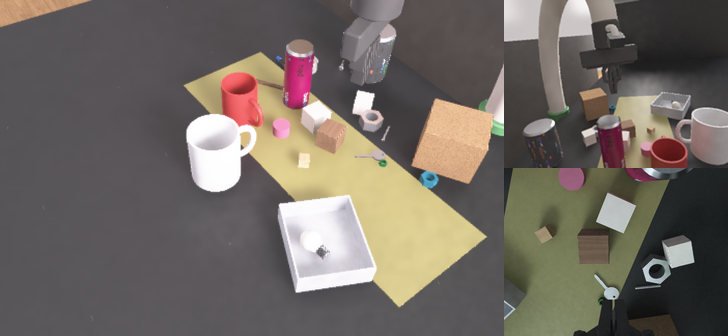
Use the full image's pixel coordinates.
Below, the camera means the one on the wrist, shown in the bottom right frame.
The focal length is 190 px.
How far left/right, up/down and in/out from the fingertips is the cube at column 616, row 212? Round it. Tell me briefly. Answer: About 0.00 m to the right, 0.07 m up and 0.10 m forward.
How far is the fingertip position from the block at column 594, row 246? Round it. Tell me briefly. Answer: approx 0.11 m
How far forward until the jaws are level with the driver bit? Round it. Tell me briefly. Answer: Approximately 0.14 m.
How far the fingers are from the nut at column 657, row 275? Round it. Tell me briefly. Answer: About 0.15 m.
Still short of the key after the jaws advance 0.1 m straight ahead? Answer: Yes.
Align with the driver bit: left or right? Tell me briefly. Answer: Confirmed: right.
